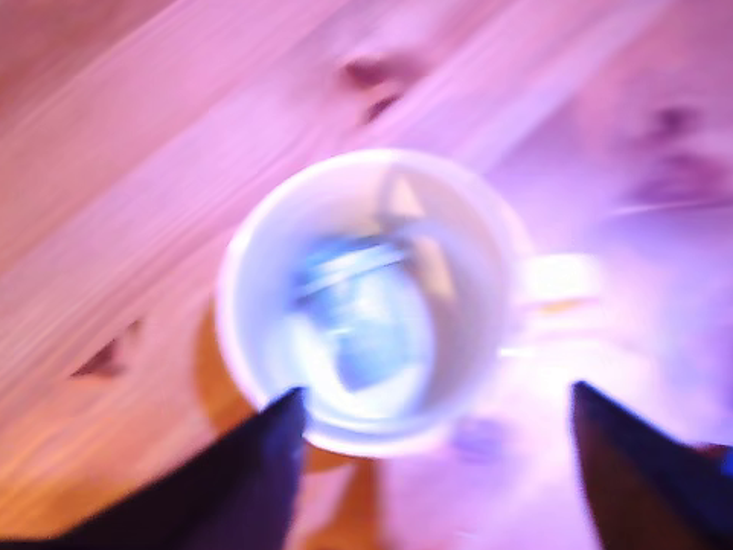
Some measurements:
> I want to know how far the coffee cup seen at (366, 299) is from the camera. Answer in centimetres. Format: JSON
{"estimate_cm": 23.0}
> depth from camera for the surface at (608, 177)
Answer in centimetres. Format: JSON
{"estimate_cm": 27.1}
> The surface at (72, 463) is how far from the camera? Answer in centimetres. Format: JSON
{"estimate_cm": 24.9}
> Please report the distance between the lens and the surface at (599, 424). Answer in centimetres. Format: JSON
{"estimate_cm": 11.1}
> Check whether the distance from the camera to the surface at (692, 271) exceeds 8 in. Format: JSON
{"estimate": true}
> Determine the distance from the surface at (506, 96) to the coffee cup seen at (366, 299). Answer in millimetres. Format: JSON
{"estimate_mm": 110}
